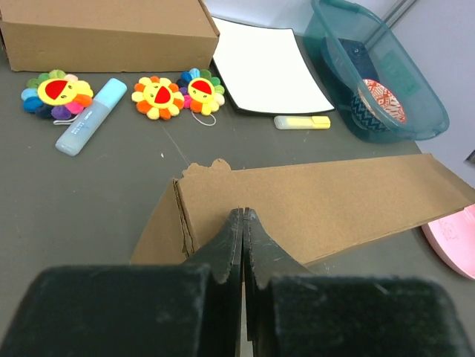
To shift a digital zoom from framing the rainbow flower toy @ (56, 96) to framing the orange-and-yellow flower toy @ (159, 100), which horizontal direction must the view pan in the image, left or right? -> Right
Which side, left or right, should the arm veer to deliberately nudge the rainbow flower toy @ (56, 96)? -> Left
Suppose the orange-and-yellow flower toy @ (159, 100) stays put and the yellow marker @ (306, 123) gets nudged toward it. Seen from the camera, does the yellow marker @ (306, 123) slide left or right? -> Left
